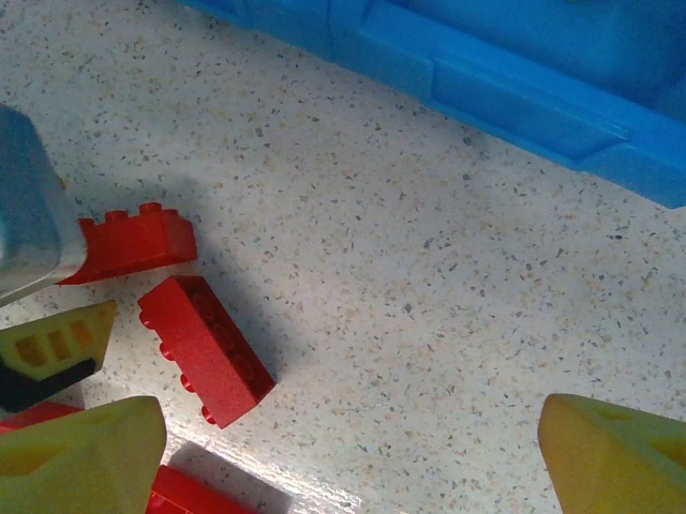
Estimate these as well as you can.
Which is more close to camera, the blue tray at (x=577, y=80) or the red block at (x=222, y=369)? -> The blue tray.
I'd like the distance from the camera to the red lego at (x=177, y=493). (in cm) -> 18.1 cm or so.
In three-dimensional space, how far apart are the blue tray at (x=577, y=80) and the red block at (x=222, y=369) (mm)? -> Somewhere around 169 mm.
